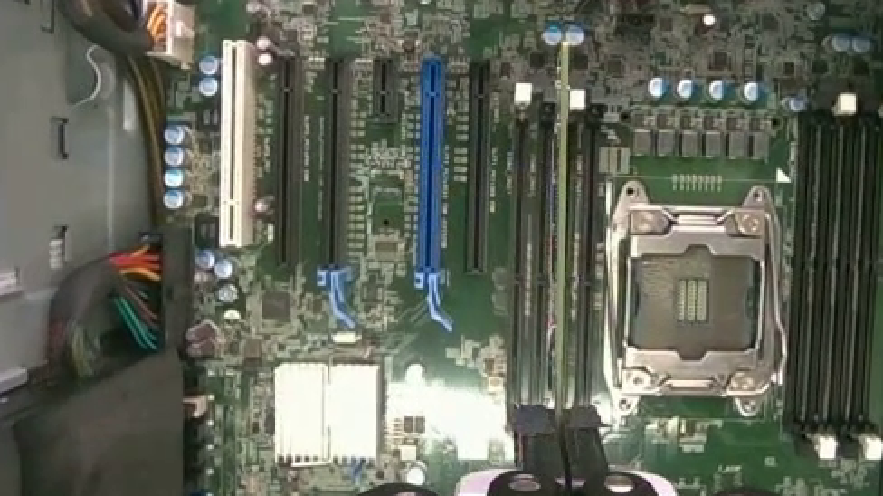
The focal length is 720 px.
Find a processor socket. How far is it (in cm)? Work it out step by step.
Pixel: (695, 326)
Endpoints: (694, 207), (694, 393)
Size in pixels = 393 − 207 = 186 px
Physical size ≈ 8.2 cm
Distance = focal length × physical size ÷ size in pixels = 720 × 8.2 ÷ 186 = 31.7 cm
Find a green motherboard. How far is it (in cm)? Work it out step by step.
Pixel: (417, 143)
Endpoints: (200, 252), (793, 227)
Size in pixels = √((793 − 200)² + (252 − 227)²) = 594 px
Physical size ≈ 25.8 cm
Distance = focal length × physical size ÷ size in pixels = 720 × 25.8 ÷ 594 = 31.3 cm
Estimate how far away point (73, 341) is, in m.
0.240
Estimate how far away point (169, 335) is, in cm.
29.0
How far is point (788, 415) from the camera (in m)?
0.315
